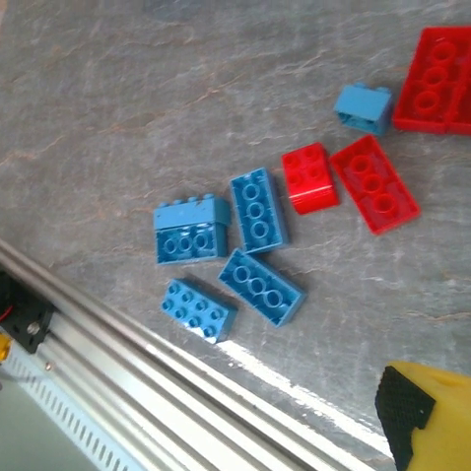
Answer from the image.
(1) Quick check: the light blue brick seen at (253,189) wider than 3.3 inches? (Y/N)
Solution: N.
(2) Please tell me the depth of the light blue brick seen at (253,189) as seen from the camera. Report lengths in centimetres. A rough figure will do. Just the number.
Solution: 32
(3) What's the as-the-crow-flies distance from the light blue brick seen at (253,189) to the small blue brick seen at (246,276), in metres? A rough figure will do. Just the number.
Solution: 0.07
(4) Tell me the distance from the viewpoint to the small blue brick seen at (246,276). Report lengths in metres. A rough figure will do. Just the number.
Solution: 0.32
